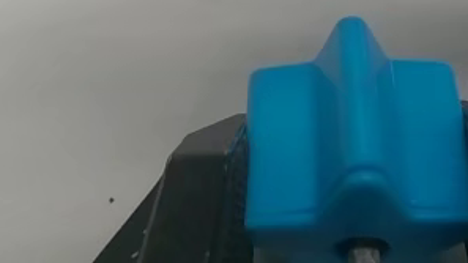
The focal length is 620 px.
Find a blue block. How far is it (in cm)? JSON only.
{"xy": [361, 169], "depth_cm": 7.2}
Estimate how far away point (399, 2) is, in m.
0.137
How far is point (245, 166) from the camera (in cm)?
8.2
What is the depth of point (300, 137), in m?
0.086
